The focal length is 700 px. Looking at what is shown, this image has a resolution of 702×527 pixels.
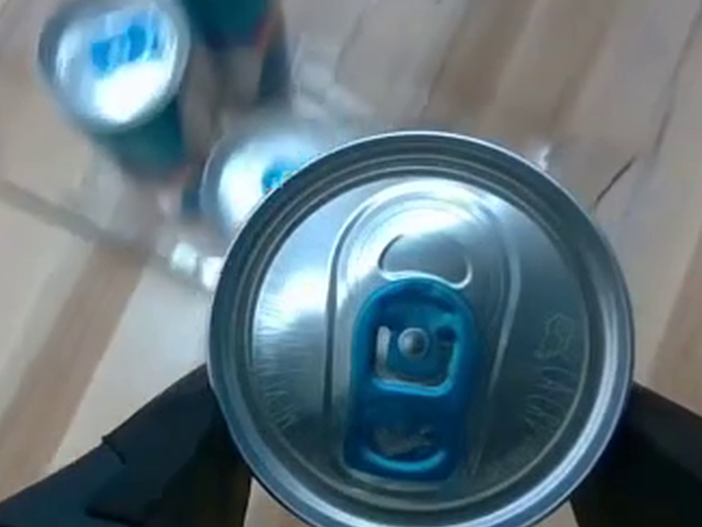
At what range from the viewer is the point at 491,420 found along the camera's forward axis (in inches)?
3.28

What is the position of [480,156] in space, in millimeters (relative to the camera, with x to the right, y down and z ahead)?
(16, -13, 86)

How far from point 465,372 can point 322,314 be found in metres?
0.02

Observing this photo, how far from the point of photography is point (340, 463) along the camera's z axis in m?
0.08

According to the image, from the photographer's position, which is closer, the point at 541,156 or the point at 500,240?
the point at 500,240

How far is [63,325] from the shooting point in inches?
13.80

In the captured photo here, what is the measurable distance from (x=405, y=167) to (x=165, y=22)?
0.18 meters

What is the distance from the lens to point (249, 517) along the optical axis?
34.0 cm

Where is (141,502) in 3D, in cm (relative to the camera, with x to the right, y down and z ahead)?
(-1.9, 2.2, 6.3)

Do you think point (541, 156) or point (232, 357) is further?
point (541, 156)

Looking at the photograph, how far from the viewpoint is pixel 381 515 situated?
3.29 inches

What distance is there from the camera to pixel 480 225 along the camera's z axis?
0.09m

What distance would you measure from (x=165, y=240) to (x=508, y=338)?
0.30m

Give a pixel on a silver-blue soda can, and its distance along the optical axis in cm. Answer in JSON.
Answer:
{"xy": [424, 344], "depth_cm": 8.4}

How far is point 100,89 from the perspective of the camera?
230mm

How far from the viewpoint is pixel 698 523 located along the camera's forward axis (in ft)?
0.23

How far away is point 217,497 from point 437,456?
0.03m

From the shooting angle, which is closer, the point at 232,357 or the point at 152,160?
the point at 232,357
